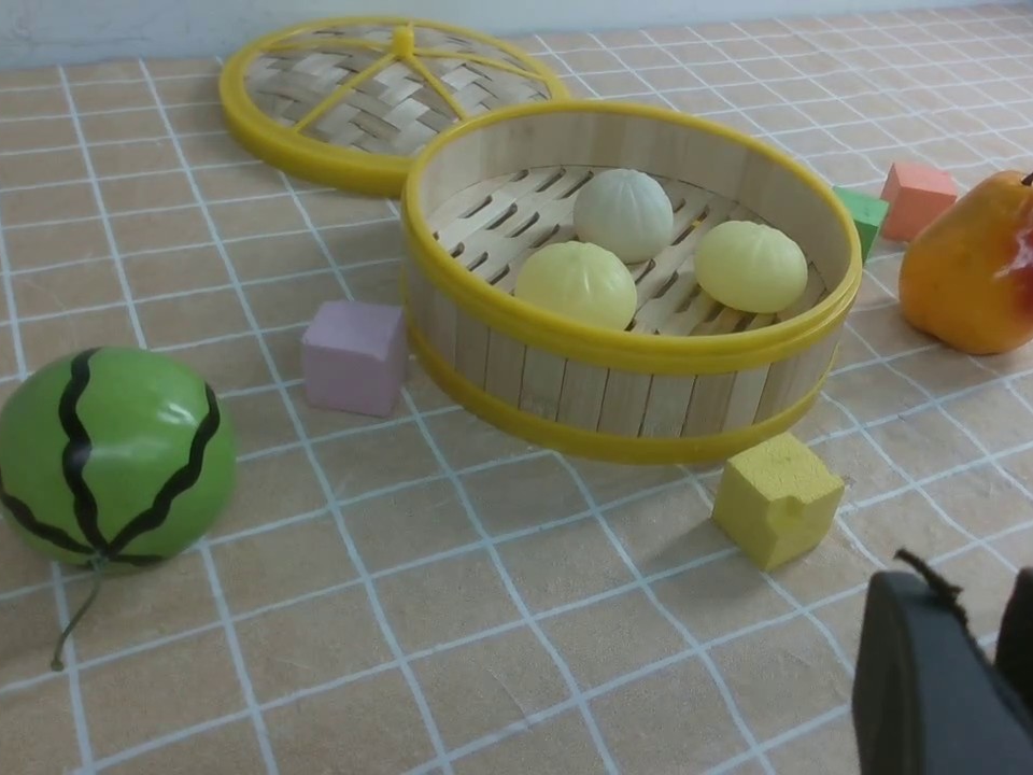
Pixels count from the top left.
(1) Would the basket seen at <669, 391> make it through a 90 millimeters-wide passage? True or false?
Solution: False
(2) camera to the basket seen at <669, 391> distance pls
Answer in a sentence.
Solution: The camera is 407 millimeters from the basket seen at <669, 391>.
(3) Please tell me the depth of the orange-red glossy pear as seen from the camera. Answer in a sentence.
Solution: It's roughly 484 millimeters from the lens.
